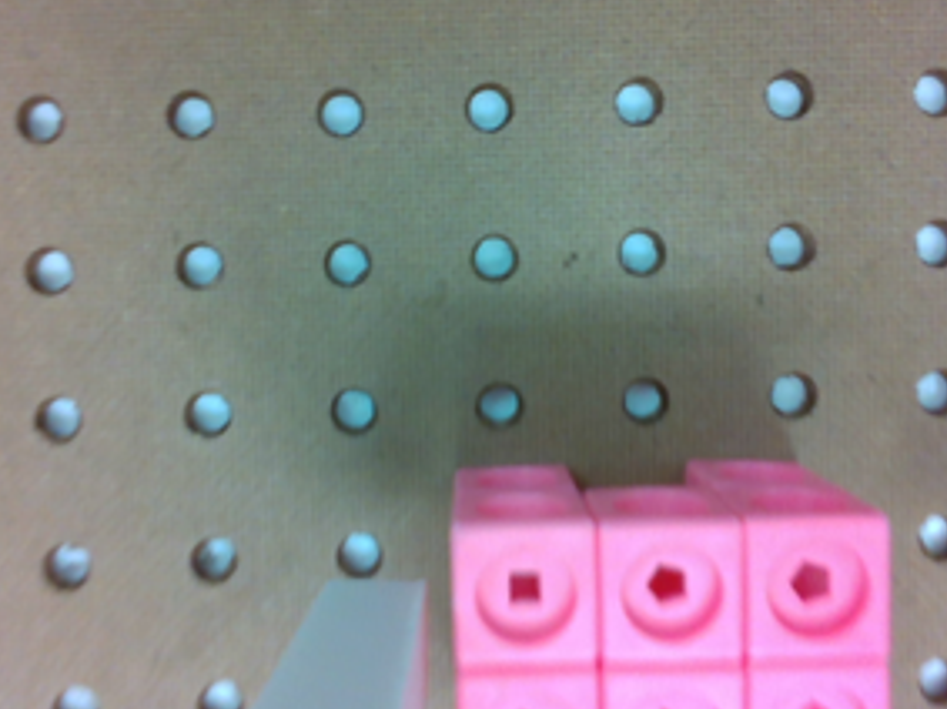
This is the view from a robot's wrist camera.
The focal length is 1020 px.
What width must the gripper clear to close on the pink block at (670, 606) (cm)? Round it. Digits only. 2
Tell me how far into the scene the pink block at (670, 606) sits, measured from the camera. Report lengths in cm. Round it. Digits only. 14
